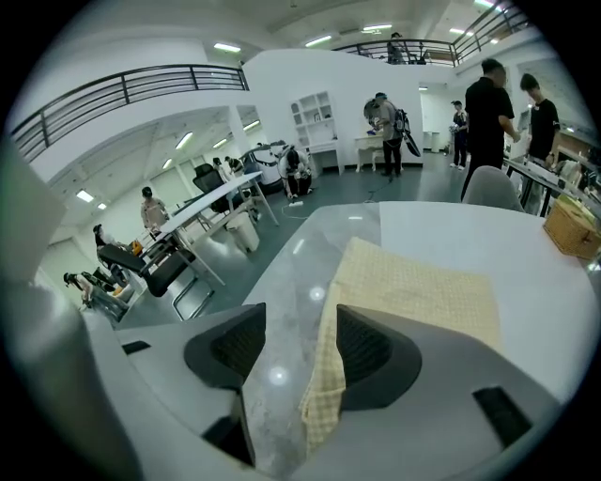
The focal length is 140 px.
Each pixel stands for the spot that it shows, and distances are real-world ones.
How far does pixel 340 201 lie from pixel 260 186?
1982 millimetres

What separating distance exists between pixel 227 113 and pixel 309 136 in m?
2.150

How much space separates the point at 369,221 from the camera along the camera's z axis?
0.336 metres

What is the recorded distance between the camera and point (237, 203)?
194.6cm

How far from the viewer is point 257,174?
5.011ft

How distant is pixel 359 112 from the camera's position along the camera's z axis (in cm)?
234.9

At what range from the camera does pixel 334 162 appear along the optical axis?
3.455 meters

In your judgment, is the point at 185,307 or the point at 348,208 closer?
the point at 348,208

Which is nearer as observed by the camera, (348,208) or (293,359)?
(293,359)

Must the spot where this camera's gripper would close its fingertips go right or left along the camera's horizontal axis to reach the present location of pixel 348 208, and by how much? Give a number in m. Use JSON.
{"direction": "right", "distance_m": 0.151}

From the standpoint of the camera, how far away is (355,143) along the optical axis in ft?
8.450

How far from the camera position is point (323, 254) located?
29.6 centimetres

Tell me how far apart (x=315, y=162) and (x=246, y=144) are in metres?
1.825

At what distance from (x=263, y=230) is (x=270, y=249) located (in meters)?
0.475

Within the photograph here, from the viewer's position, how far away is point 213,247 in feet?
6.665

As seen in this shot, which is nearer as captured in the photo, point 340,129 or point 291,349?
point 291,349

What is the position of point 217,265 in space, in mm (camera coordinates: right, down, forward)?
(-1060, 354, 1641)

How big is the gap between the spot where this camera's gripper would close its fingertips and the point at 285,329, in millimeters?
124

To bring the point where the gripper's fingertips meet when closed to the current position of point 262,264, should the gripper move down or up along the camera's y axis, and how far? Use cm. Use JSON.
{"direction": "down", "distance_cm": 22.8}

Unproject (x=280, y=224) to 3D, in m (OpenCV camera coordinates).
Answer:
(-0.285, -0.179, 1.976)

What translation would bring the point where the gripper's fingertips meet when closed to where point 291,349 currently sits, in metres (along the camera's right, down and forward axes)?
(-0.006, 0.103, 0.062)

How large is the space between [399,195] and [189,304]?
9.941ft

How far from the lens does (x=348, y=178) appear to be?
2.780 m

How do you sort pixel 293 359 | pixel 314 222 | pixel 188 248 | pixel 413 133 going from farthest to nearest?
1. pixel 413 133
2. pixel 188 248
3. pixel 314 222
4. pixel 293 359

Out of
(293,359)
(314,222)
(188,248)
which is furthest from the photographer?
(188,248)

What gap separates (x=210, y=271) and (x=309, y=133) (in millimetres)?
3547

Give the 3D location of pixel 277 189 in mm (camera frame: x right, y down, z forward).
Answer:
(-541, -1135, 3203)
